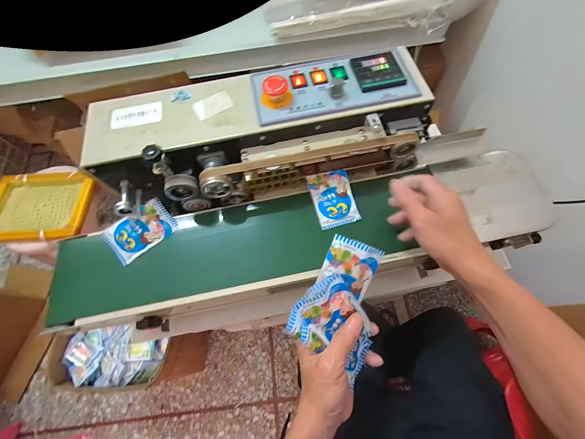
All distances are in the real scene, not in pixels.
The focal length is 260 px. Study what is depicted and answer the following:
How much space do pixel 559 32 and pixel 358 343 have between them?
0.858m

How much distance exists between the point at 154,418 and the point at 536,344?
1.275 meters

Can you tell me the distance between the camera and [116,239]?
413mm

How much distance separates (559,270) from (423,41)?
0.845 metres

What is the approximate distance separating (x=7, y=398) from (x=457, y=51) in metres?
2.355

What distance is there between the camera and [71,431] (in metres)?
1.021

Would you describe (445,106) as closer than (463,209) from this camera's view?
No

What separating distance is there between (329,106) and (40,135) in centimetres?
189.4

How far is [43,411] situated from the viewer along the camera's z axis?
1.000 meters

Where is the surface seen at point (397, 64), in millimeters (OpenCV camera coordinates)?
(172, -253, 417)

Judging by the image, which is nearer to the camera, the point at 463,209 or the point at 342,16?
the point at 463,209

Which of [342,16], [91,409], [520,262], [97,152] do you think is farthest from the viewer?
[91,409]

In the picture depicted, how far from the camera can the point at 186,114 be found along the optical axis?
1.338ft

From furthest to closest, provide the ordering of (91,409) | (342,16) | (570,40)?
(91,409), (342,16), (570,40)

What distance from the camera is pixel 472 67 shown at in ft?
3.328

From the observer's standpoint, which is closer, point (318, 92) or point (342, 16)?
point (318, 92)

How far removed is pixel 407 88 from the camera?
393 millimetres

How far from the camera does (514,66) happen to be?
0.779 m

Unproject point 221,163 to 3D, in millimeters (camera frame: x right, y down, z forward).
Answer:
(-112, -89, 406)

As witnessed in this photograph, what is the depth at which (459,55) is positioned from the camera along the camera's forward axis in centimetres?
108.0

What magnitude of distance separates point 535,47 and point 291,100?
76.2cm

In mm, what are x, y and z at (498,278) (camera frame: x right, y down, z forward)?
(218, 63, 272)

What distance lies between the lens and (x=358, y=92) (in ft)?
1.314
